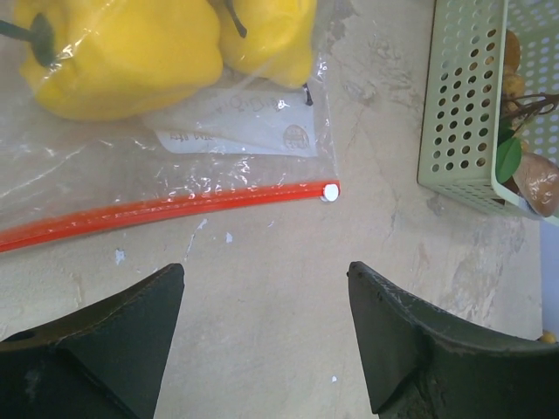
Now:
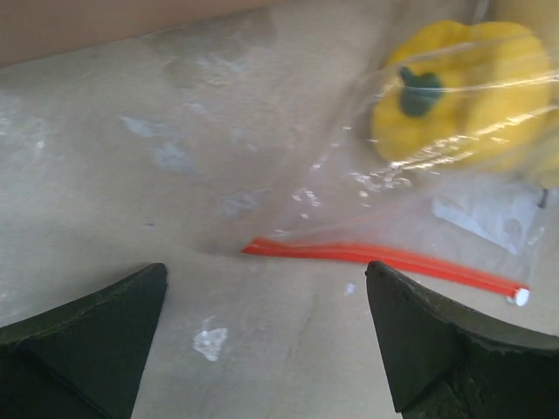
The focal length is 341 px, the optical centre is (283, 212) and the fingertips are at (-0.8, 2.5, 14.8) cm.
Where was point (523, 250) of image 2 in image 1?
[317, 149]
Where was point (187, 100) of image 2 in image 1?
out of view
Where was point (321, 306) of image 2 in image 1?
[90, 285]
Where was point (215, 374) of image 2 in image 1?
out of view
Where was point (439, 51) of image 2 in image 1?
out of view
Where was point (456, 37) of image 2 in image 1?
out of view
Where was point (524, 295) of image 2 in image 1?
[332, 189]
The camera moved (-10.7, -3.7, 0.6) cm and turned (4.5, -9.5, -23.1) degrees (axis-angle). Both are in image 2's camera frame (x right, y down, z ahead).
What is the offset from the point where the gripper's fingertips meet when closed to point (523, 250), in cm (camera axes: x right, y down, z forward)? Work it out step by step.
Match in image 1: (317, 149)
Lens distortion: small
Without the rotation = (317, 149) rotated by (-4.5, 9.5, 23.1) degrees = (391, 204)
Disparity in x = 391 - 523 = -132 px
Pixels from centre = 391 - 283 = 108 px
Depth = (focal length * move right - pixels from centre * move ahead) / disparity = (341 * (-10.7) - 108 * 0.6) / (-132) = (-3648.7 - 64.8) / (-132) = -3713.5 / (-132) = 28.1 cm
Right of the camera: about 20.1 cm
Down from the camera: about 3.1 cm
From the fingertips = (right, down, depth) - fingertips = (20.1, 3.1, 28.1) - (-0.8, 2.5, 14.8) = (20.9, 0.6, 13.3) cm
Between the fingers? no
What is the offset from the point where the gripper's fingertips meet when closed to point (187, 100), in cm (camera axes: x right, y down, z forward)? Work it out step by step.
Match in image 1: out of view, so can't triangulate
Estimated depth: about 14.7 cm
Right of the camera = (x - centre x) * depth / focal length = (187 - 283) * 14.7 / 341 = -4.1 cm
Down from the camera = (y - centre y) * depth / focal length = (100 - 212) * 14.7 / 341 = -4.8 cm
From the fingertips = (right, down, depth) - fingertips = (-4.1, -4.8, 14.7) - (-0.8, 2.5, 14.8) = (-3.3, -7.3, -0.1) cm
Between the fingers? no
